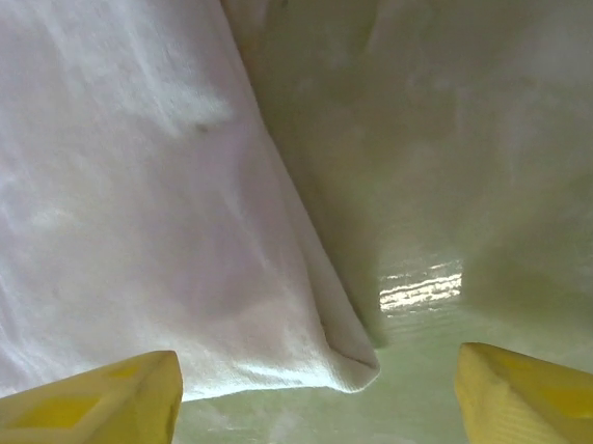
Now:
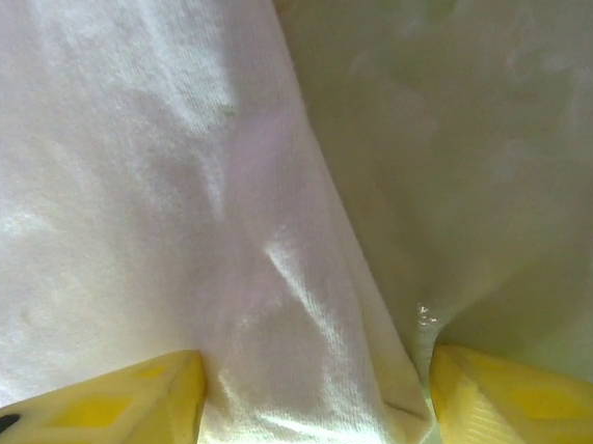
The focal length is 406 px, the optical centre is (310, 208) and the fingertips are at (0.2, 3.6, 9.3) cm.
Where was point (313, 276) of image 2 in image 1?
[269, 247]
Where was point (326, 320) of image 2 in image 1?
[280, 280]
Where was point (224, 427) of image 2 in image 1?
[209, 379]
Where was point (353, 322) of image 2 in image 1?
[301, 281]
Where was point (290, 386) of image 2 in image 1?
[257, 338]
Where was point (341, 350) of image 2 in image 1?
[293, 303]
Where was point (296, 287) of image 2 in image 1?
[257, 258]
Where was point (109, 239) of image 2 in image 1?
[119, 229]
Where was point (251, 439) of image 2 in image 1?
[232, 383]
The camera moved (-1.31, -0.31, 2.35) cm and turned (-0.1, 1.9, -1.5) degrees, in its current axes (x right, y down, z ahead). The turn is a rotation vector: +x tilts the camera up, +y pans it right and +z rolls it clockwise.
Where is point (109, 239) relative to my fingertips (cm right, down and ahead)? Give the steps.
Match in image 1: (119, 229)
Lens distortion: small
With the camera's turn undone = (119, 229) rotated by (0.1, -1.9, 1.5) degrees = (102, 223)
Parallax in y = 223 - 239 = -16 px
Pixels from centre = 223 - 208 = 15 px
Depth = (focal length * move down - pixels from centre * move ahead) / parallax = (406 * (-0.31) - 15 * 2.35) / (-16) = (-125.86 - 35.25) / (-16) = -161.11 / (-16) = 10.1 cm
Right of the camera = (x - centre x) * depth / focal length = (109 - 310) * 10.1 / 406 = -5.0 cm
Down from the camera = (y - centre y) * depth / focal length = (239 - 208) * 10.1 / 406 = 0.8 cm
Offset = (right, down, depth) - fingertips = (-5.0, 0.8, 10.1) - (0.2, 3.6, 9.3) = (-5.2, -2.8, 0.8) cm
Would closing now pinch that exact spot? no
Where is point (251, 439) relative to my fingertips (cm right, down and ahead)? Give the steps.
Match in image 1: (232, 383)
Lens distortion: small
With the camera's turn undone = (232, 383) rotated by (0.1, -1.9, 1.5) degrees = (213, 381)
Parallax in y = 381 - 439 = -58 px
Pixels from centre = 381 - 208 = 173 px
Depth = (focal length * move down - pixels from centre * move ahead) / parallax = (406 * (-0.31) - 173 * 2.35) / (-58) = (-125.86 - 406.55) / (-58) = -532.41 / (-58) = 9.2 cm
Right of the camera = (x - centre x) * depth / focal length = (251 - 310) * 9.2 / 406 = -1.3 cm
Down from the camera = (y - centre y) * depth / focal length = (439 - 208) * 9.2 / 406 = 5.2 cm
Offset = (right, down, depth) - fingertips = (-1.3, 5.2, 9.2) - (0.2, 3.6, 9.3) = (-1.5, 1.6, -0.1) cm
Would closing now pinch that exact spot? maybe
